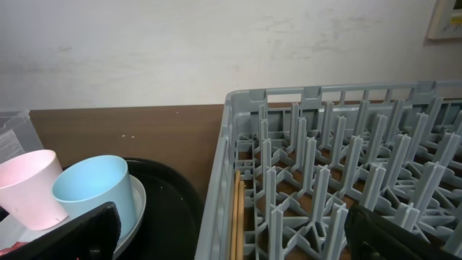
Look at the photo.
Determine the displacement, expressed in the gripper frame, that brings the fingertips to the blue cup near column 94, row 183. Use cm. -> Left by 16.8cm; down by 11.0cm; forward by 16.2cm.
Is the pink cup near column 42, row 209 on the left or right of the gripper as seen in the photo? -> Left.
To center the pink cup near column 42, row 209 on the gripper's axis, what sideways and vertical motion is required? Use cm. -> Left by 22.8cm; down by 13.4cm.
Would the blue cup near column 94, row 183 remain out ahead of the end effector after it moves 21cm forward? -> No.
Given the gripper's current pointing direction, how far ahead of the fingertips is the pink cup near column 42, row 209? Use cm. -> 14.3cm.
